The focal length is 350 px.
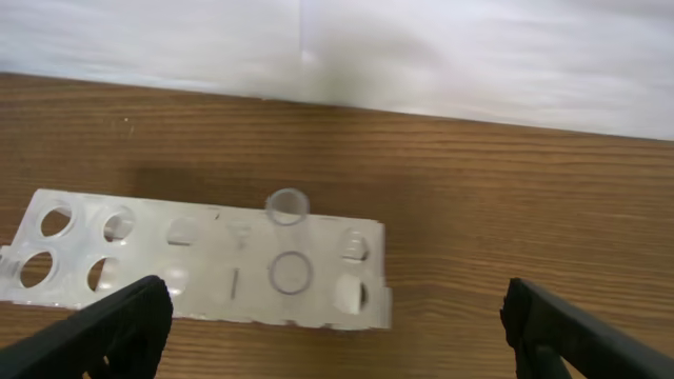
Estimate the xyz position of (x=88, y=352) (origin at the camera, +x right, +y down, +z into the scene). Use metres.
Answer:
(-0.050, 0.032, 0.069)

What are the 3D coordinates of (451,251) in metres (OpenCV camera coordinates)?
(0.093, 0.047, 0.277)

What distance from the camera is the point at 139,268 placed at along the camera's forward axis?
16.7cm

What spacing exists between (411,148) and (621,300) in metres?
0.207

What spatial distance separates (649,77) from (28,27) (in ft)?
1.605

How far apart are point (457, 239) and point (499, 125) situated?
129 mm

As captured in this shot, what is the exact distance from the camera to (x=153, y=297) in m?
0.092

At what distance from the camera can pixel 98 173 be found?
0.907 ft

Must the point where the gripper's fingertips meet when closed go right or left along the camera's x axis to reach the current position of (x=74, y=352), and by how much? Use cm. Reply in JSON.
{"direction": "left", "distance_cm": 5.0}

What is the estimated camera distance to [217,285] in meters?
0.167

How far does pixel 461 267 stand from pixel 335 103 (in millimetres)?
182

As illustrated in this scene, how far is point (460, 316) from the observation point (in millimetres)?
257

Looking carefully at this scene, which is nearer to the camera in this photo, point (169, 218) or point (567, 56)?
point (169, 218)

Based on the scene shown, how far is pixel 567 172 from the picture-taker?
0.318m

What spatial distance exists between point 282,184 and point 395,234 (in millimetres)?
101

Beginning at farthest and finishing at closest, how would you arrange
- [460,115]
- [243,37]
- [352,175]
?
[460,115] → [352,175] → [243,37]

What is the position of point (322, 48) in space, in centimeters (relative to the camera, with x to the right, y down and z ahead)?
(-1.0, -11.2, 26.7)

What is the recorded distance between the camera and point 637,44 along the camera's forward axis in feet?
0.807

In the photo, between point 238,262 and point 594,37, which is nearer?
point 238,262

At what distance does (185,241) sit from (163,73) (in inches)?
7.76

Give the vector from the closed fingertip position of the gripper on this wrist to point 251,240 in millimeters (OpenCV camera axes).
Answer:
(-43, -7, 74)

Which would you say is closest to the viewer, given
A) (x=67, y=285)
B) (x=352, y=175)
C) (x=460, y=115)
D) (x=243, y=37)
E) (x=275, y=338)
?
(x=67, y=285)

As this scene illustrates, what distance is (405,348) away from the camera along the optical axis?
24.5 centimetres

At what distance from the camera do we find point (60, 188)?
0.881 feet

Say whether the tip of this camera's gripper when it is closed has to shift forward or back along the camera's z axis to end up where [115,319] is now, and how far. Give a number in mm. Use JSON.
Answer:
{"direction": "back", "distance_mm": 23}

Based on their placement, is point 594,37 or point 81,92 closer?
point 594,37

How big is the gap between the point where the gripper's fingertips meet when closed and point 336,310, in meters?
0.073
